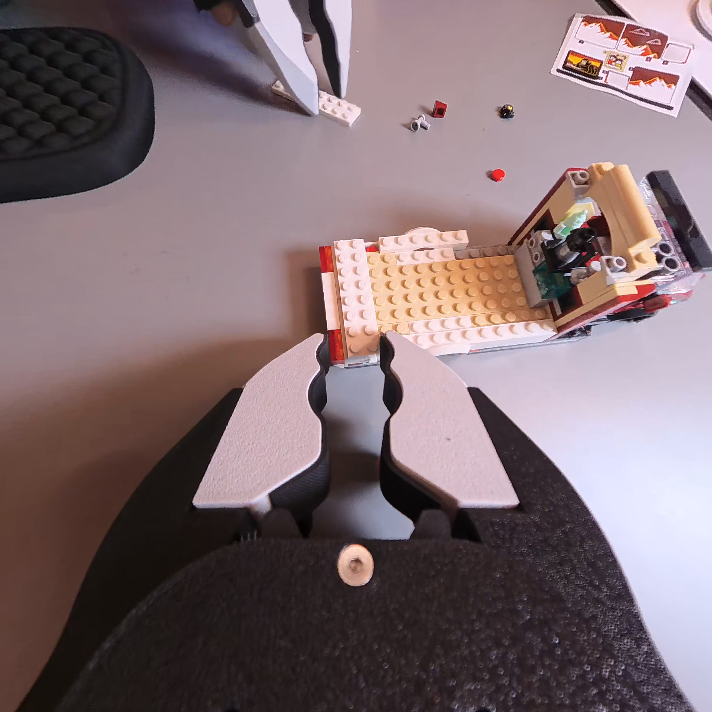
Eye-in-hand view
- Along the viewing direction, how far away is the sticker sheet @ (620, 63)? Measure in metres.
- 0.235 m
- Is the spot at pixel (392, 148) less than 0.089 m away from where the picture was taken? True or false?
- false
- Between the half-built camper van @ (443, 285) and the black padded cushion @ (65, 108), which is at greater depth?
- the black padded cushion
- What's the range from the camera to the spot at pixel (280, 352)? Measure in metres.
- 0.164 m
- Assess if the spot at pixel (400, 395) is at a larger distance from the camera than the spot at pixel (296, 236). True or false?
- false
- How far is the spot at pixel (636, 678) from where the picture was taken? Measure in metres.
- 0.041 m
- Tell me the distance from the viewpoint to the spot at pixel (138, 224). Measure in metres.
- 0.183 m
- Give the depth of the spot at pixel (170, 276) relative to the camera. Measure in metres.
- 0.174 m
